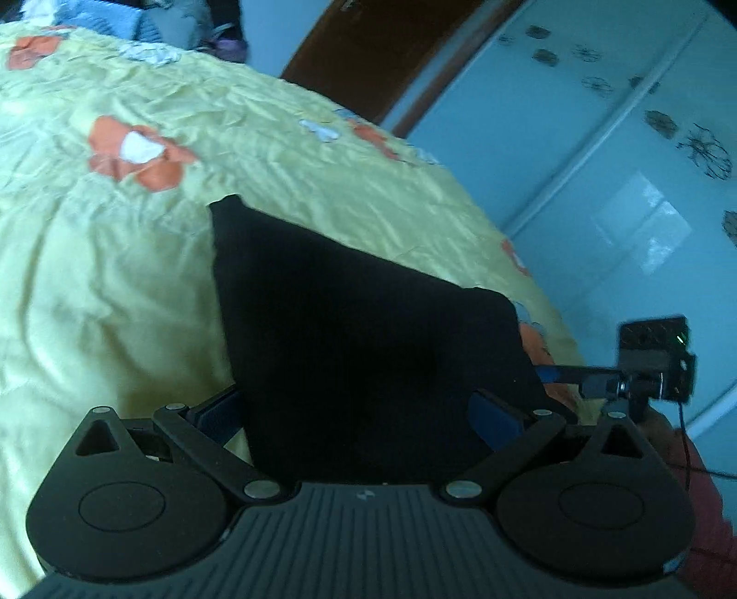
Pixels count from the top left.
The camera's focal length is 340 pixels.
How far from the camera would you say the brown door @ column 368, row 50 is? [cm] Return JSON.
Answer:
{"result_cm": 199.5}
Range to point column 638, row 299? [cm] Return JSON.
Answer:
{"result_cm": 67.0}
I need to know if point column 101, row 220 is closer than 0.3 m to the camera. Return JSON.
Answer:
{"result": true}
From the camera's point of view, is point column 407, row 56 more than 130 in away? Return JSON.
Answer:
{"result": false}
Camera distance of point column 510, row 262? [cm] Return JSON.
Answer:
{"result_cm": 54.9}
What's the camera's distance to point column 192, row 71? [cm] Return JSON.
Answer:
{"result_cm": 34.3}
